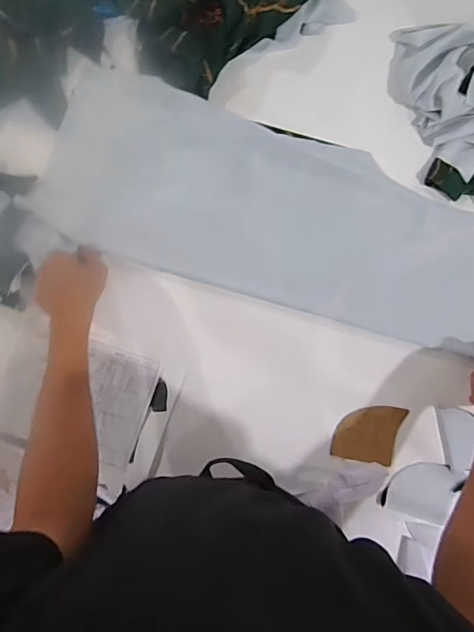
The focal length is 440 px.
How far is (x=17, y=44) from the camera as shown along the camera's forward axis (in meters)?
0.646

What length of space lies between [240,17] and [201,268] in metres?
0.402

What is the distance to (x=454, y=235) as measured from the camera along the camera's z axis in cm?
68.5

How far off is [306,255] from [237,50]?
35.0 cm

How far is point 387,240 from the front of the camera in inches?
26.86

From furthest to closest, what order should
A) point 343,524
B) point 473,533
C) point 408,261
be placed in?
1. point 408,261
2. point 343,524
3. point 473,533

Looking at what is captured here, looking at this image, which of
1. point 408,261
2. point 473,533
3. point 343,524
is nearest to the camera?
point 473,533

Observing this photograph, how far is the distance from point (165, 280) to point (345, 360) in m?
0.291

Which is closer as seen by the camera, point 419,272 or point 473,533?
point 473,533

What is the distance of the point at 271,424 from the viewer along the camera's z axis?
2.100ft

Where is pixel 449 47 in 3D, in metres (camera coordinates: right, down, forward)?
(0.339, -0.430, 0.684)

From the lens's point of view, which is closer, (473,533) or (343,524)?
(473,533)

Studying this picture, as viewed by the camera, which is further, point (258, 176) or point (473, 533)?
point (258, 176)

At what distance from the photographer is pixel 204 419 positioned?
632 mm

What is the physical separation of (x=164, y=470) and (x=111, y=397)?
123mm

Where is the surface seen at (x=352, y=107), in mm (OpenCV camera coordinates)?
(195, -353, 724)

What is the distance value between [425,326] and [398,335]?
0.044 metres

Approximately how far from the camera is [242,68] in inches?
27.13

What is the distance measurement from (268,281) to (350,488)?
1.033 ft

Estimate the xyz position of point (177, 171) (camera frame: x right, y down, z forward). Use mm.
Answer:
(-91, -223, 654)

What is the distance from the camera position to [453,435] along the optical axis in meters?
0.659

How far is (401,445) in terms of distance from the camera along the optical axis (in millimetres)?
655

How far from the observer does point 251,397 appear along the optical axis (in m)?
0.642
